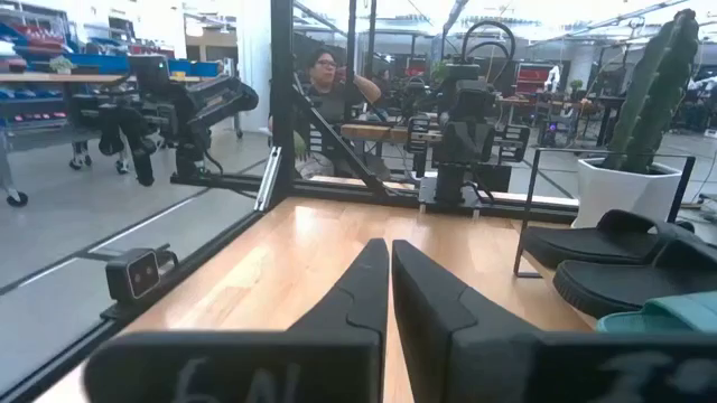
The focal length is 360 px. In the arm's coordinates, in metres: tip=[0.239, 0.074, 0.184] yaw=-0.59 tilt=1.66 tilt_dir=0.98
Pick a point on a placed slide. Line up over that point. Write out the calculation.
Placed slide: pixel (680, 312)
Spot straight below the gripper: below the picture
Offset right in the picture ≈ 0.235 m
Offset up in the picture ≈ 0.139 m
Picture right, in the arm's axes = (cos(yaw), sin(yaw)) = (cos(-0.59), sin(-0.59)) = (0.831, -0.556)
Picture up, in the arm's axes = (-sin(yaw), cos(yaw)) = (0.556, 0.831)
Move = offset right × picture right + offset up × picture up = 0.235 × (0.831, -0.556) + 0.139 × (0.556, 0.831) = (0.273, -0.015) m
Goal = tip + move = (0.239, 0.074) + (0.273, -0.015) = (0.512, 0.059) m
Distance to move = √(0.273² + (-0.015)²) = 0.273 m
Already lined up (within 0.02 m)? 0.273 ≥ 0.02, so no
